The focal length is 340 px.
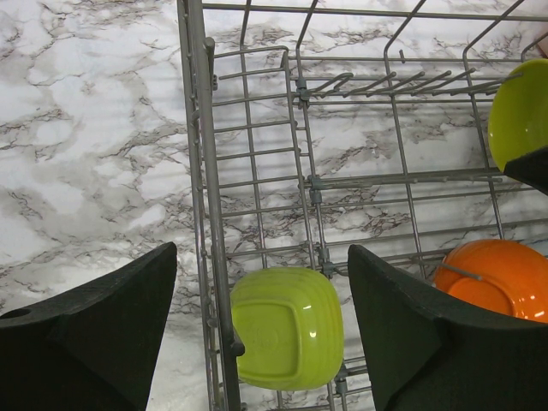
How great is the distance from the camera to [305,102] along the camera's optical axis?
394 mm

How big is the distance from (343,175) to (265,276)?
18.0cm

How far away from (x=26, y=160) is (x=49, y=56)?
0.121 m

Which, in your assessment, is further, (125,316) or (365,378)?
(365,378)

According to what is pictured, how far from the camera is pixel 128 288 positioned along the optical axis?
10.0 centimetres

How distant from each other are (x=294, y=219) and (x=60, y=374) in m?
0.320

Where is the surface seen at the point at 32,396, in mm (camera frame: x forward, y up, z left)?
(65, -37, 48)

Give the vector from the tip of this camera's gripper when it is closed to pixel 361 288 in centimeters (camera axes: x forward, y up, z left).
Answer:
(-2.4, -1.1, -3.8)

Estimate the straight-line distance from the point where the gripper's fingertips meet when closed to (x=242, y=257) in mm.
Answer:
219

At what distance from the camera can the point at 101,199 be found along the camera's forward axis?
1.143ft

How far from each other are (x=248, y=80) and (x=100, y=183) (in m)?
0.206

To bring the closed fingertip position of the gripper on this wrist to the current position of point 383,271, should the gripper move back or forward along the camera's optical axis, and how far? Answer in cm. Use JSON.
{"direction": "back", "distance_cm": 4.1}

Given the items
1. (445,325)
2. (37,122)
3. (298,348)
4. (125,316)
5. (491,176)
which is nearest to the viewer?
(445,325)

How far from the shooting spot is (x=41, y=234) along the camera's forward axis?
0.332m

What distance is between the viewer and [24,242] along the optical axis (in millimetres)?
328

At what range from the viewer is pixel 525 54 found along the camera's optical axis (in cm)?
49.3

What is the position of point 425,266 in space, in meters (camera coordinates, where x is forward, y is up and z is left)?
(0.399, -0.068, -0.177)

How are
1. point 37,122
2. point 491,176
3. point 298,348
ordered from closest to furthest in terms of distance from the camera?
point 298,348 < point 37,122 < point 491,176

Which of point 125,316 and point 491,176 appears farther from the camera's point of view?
point 491,176

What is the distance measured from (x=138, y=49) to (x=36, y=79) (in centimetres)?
11.2

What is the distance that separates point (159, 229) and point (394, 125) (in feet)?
1.024

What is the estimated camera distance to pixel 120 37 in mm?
385

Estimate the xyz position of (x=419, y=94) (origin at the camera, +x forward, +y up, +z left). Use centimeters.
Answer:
(44.5, 15.3, -19.0)

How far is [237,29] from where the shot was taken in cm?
41.4

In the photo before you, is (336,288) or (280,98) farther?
(280,98)

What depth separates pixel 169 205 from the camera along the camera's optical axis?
0.360m

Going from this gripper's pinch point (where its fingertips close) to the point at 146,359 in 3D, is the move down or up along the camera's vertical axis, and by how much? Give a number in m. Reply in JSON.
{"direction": "down", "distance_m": 0.032}
